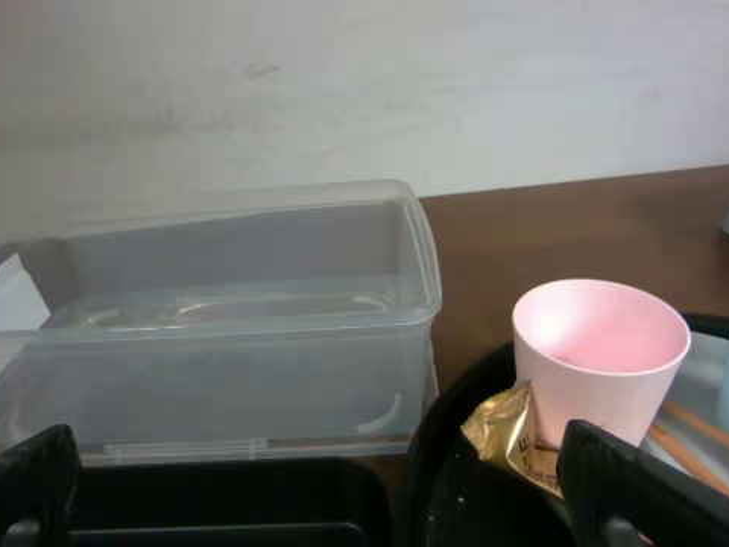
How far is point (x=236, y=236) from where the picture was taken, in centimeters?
Around 42.4 centimeters.

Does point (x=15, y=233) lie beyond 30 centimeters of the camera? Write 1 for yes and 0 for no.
1

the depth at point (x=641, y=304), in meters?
About 0.262 meters.

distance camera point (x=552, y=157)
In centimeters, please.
62.3 centimeters.

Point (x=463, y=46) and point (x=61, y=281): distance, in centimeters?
Around 47.5 centimeters.

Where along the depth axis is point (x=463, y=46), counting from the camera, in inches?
About 21.6 inches.

